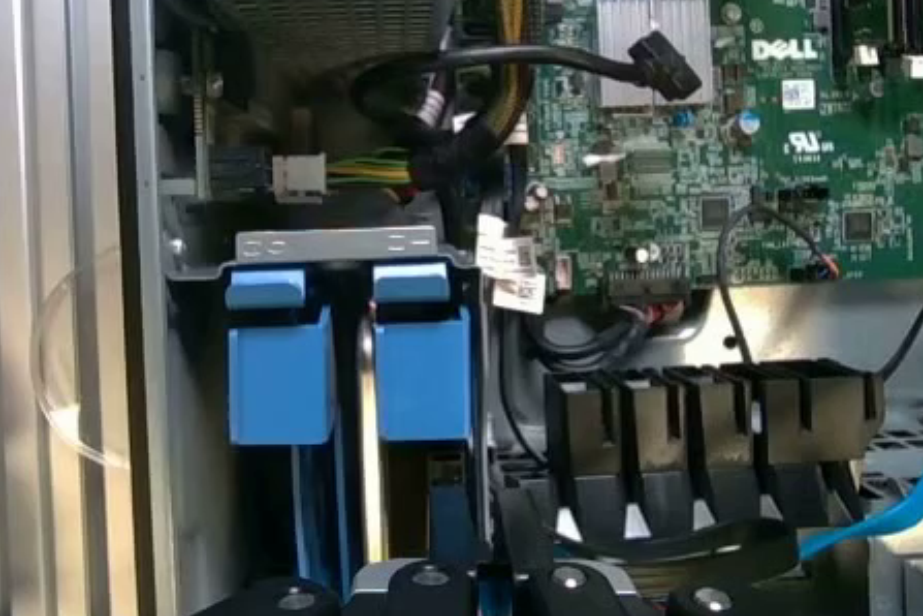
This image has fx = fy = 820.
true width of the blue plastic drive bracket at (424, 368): 22 mm.
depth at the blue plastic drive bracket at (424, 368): 184 mm.
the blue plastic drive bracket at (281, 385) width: 22 mm.
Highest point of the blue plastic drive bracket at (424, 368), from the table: 159 mm.
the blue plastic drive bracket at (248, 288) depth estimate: 178 mm.
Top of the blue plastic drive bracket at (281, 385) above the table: 161 mm.
